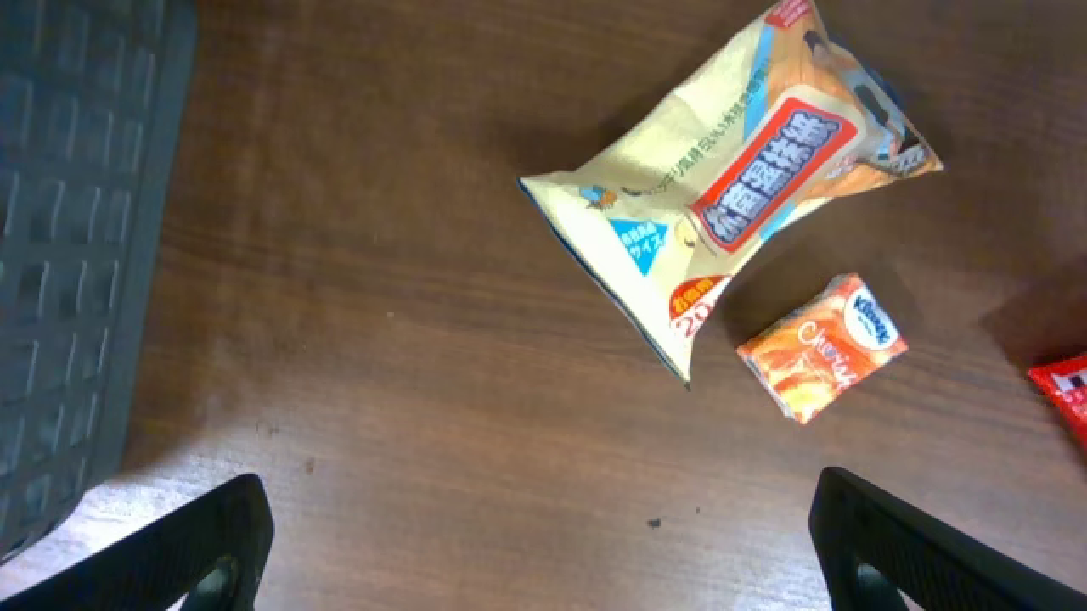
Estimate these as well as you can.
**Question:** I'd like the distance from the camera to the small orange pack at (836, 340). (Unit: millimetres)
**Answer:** Close to 297 millimetres.

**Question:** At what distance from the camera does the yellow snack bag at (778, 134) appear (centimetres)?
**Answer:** The camera is 28.1 centimetres from the yellow snack bag at (778, 134).

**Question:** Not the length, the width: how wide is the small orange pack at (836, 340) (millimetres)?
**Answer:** About 50 millimetres across.

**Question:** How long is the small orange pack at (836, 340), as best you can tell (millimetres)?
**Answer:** Around 73 millimetres, longest side.

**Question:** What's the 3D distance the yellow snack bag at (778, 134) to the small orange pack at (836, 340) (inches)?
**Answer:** Roughly 4.5 inches in a straight line.

